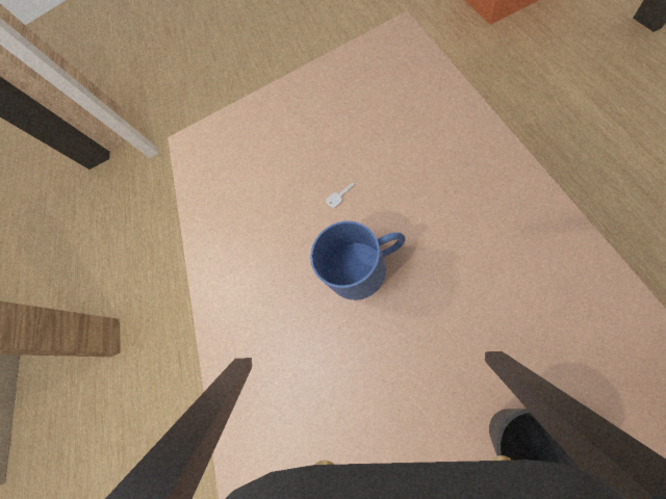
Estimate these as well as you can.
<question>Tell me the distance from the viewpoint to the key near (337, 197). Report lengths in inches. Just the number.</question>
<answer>19.8</answer>
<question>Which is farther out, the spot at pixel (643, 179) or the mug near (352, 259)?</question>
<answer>spot at pixel (643, 179)</answer>
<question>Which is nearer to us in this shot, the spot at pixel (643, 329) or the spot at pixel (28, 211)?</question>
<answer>spot at pixel (643, 329)</answer>
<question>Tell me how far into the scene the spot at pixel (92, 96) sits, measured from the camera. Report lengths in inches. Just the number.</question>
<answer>60.4</answer>
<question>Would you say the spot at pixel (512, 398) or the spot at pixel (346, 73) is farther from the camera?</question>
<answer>spot at pixel (346, 73)</answer>
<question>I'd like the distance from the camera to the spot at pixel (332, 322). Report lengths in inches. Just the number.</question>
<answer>17.0</answer>
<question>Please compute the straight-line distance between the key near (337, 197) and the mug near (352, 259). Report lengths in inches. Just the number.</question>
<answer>4.6</answer>
